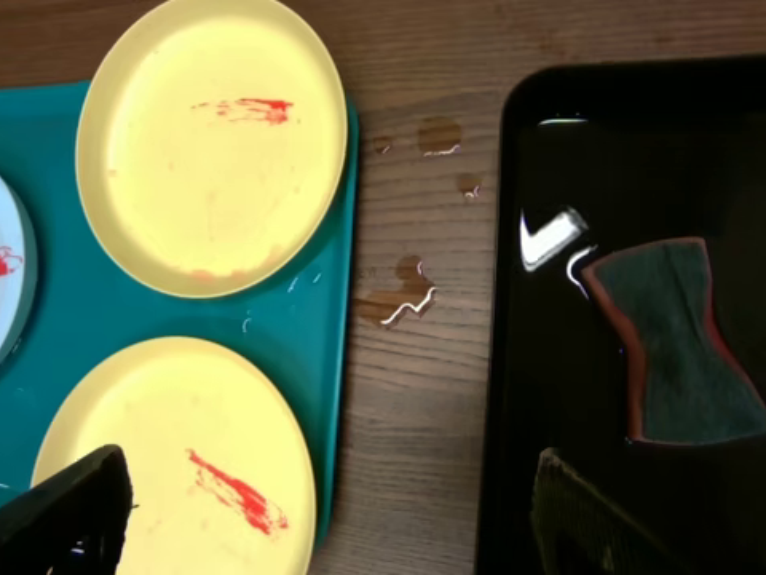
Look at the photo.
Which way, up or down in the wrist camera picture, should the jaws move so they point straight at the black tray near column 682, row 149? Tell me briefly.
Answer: Shift up, then it points at the black tray.
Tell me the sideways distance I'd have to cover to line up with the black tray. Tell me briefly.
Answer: Around 6.9 inches right.
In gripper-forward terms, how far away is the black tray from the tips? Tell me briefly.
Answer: The black tray: 7.5 inches.
